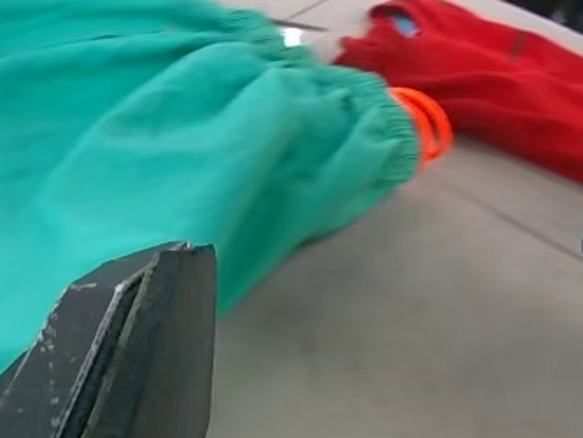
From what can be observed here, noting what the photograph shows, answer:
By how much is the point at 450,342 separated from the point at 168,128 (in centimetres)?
14.6

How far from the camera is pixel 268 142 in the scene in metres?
0.255

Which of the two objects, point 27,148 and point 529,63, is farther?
point 529,63

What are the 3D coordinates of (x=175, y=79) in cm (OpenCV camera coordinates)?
(-4.8, -5.7, 28.7)

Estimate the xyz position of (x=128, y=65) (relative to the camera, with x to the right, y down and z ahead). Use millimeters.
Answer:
(-74, -69, 316)

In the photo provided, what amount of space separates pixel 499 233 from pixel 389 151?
4.33 inches

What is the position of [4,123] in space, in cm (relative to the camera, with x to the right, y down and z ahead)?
(-11.8, -3.9, 29.0)

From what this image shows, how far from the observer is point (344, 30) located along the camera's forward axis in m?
0.529

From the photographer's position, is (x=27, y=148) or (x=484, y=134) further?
(x=484, y=134)

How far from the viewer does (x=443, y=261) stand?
33.8 cm

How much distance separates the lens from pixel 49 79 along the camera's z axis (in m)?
0.304

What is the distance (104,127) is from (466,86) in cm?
23.5

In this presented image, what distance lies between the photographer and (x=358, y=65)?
1.495ft

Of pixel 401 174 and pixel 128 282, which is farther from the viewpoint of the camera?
pixel 401 174

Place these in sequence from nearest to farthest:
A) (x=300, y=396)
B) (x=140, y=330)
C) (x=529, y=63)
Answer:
(x=140, y=330) < (x=300, y=396) < (x=529, y=63)

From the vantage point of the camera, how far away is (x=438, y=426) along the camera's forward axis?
10.01 inches

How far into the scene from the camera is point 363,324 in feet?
0.949

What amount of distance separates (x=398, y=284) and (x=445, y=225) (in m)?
0.067

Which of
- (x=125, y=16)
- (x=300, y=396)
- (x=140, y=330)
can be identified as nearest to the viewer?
(x=140, y=330)

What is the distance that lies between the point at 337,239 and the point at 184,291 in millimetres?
253

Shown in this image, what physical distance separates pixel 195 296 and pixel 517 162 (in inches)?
15.55

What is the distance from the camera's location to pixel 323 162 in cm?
28.2

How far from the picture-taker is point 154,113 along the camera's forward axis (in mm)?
275
